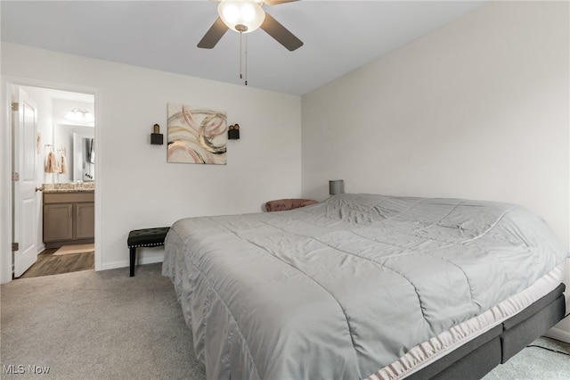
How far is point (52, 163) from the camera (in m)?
4.34
